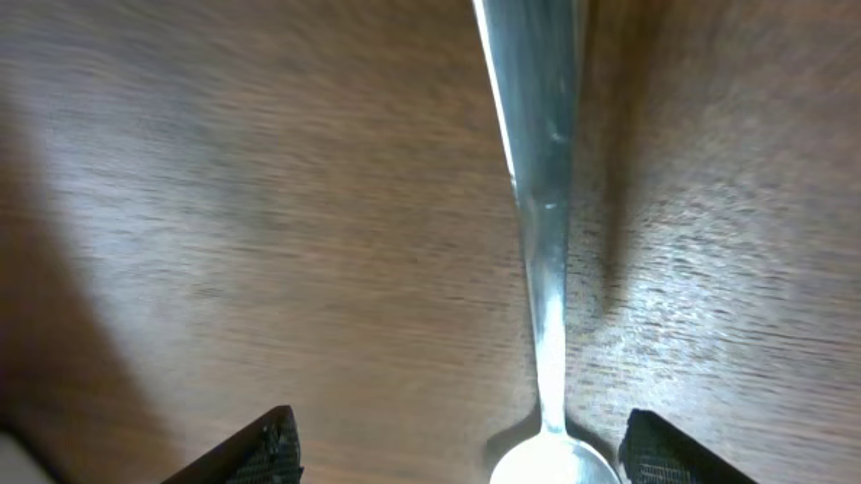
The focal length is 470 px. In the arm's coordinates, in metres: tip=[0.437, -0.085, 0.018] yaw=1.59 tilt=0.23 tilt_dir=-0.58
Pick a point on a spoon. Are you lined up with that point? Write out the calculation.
Spoon: at (555, 483)
Going straight down, the gripper lands at: (473, 339)
Gap right in the image ≈ 0.026 m
Gap up in the image ≈ -0.050 m
Image right, in the arm's axes = (cos(yaw), sin(yaw)) = (cos(1.59), sin(1.59)) = (-0.019, 1.000)
Image up, in the arm's axes = (-sin(yaw), cos(yaw)) = (-1.000, -0.019)
Move = gap right · image right + gap up · image up = 0.026 · (-0.019, 1.000) + (-0.050) · (-1.000, -0.019) = (0.050, 0.027) m
Goal = tip + move = (0.437, -0.085) + (0.050, 0.027) = (0.487, -0.058) m
Distance to move = √(0.050² + 0.027²) = 0.057 m
Lined up (within 0.02 m)? 0.057 ≥ 0.02, so no
